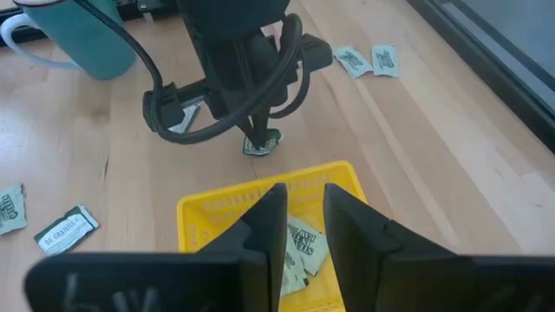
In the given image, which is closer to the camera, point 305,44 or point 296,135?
point 305,44

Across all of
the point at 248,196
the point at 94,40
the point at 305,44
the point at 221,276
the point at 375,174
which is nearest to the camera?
the point at 221,276

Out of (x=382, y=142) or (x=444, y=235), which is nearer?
(x=444, y=235)

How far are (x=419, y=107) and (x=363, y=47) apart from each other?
0.126 m

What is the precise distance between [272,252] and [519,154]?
0.356 m

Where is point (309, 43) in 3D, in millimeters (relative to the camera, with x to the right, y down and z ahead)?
(31, -107, 268)

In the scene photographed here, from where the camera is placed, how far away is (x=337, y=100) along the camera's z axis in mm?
356

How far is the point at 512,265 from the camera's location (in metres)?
0.034

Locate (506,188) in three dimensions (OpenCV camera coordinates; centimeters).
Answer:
(23.5, 3.4, 28.4)

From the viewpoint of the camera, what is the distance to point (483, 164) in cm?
29.9

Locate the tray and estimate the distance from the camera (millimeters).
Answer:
(200, 217), 252 millimeters

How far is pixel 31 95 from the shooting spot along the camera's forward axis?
0.393m

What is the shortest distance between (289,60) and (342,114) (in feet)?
0.526

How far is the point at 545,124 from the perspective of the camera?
1.003ft

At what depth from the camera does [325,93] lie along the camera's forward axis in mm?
364

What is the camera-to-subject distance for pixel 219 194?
237 mm

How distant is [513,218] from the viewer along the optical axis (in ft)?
0.877

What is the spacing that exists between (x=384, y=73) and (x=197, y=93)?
0.252 metres
